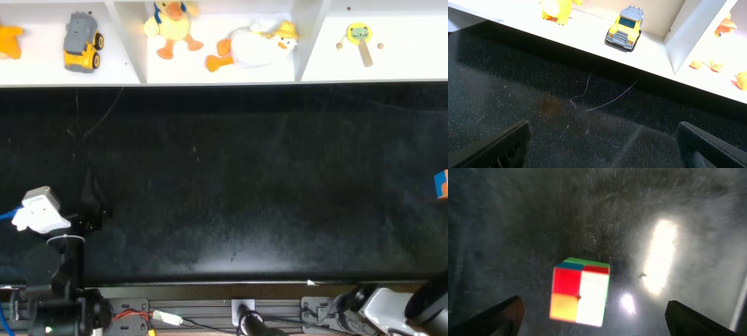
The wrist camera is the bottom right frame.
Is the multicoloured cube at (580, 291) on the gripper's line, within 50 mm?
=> yes
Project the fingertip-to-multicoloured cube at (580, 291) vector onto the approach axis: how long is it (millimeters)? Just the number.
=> 31
